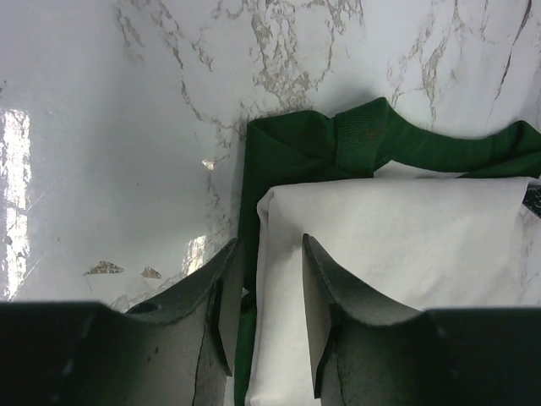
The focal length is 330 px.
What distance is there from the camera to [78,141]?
0.125 meters

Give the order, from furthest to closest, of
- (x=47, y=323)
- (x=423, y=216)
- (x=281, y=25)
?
(x=423, y=216) → (x=281, y=25) → (x=47, y=323)

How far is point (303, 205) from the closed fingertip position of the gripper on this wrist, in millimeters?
23

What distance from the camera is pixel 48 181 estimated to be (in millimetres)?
125

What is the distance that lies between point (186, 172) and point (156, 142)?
18 mm

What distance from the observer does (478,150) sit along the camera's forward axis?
230mm

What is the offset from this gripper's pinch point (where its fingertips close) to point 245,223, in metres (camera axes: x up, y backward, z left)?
(0.009, -0.013, 0.013)

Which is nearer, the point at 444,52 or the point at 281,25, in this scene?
the point at 281,25

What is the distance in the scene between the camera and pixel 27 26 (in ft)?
0.358

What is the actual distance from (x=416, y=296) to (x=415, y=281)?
0.038ft

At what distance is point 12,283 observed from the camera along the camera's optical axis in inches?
5.10

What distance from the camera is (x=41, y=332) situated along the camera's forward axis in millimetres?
32

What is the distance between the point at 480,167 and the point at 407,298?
114 mm

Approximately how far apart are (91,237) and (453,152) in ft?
0.713

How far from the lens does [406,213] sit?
7.24 inches

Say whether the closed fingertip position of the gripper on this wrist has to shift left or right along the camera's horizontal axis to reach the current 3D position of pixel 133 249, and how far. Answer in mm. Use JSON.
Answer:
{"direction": "left", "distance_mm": 61}

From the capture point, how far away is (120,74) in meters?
0.125

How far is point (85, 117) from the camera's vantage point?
0.407 ft

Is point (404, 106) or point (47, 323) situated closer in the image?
point (47, 323)

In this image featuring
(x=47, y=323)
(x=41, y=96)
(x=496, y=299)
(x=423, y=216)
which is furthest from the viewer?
(x=496, y=299)

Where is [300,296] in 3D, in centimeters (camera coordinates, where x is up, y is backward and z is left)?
(-4.6, -16.6, -1.3)

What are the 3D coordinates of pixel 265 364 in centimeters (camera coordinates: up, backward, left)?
(-8.2, -16.9, 0.5)

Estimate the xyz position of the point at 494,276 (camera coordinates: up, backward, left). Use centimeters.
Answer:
(-5.5, -25.3, -16.9)

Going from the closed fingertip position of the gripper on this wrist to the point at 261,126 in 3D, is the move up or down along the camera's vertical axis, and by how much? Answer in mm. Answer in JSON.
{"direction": "up", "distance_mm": 55}

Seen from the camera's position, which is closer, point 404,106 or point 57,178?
point 57,178

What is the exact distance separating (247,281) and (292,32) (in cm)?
12.0

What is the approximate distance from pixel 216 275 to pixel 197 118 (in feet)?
0.248
